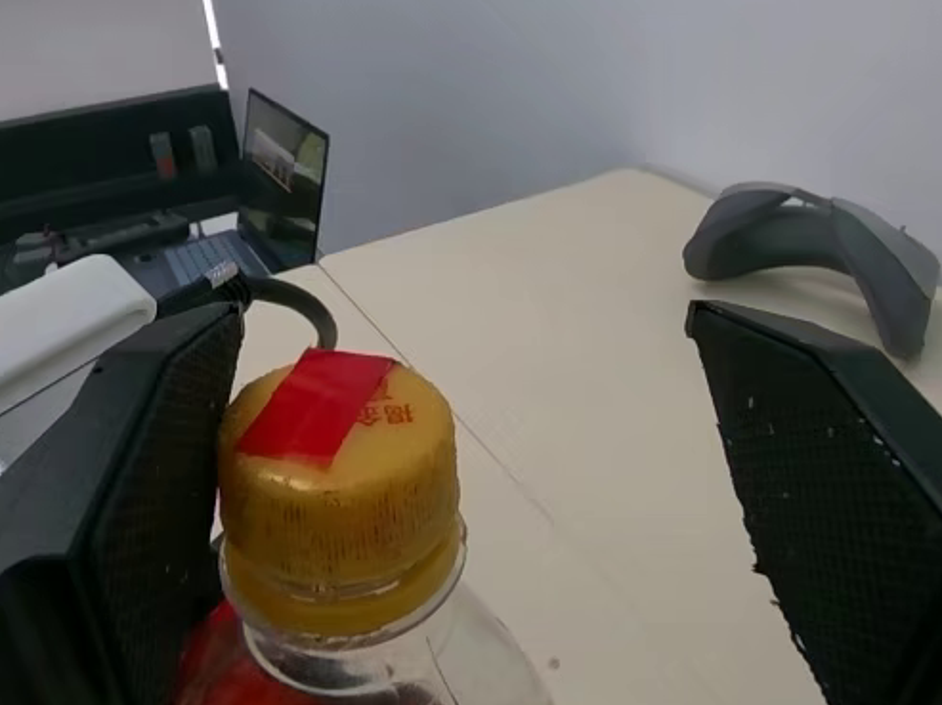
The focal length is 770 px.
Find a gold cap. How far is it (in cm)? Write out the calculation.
Location: (339, 549)
Edges: (222, 503), (457, 499)
Apparent size = sqrt((457 - 222)**2 + (503 - 499)**2) = 235 px
Physical size ~ 2.6 cm
Distance = focal length * physical size / apparent size = 770 * 2.6 / 235 = 8.5 cm
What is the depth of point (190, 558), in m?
0.078
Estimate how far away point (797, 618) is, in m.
0.079
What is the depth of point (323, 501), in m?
0.081
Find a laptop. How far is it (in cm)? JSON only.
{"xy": [283, 149], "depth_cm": 101.5}
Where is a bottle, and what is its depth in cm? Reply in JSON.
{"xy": [352, 616], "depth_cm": 8.5}
